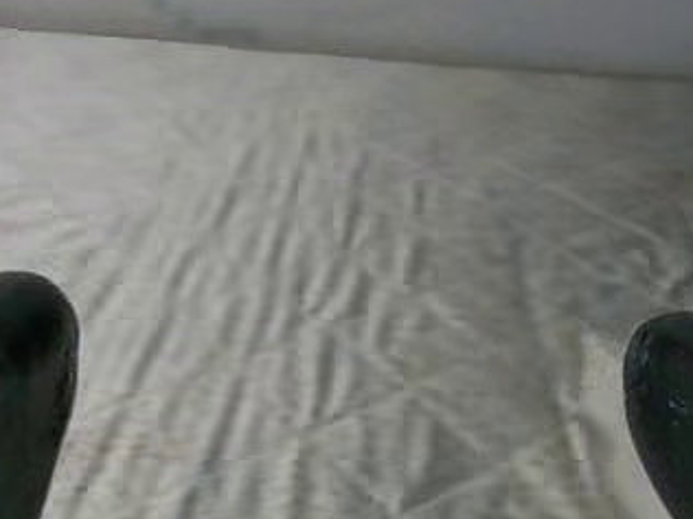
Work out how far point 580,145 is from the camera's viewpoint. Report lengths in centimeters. 108.8 cm.
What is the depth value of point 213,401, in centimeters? 67.3 cm.
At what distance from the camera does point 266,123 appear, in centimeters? 110.3 cm.
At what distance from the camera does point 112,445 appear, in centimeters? 62.5 cm.
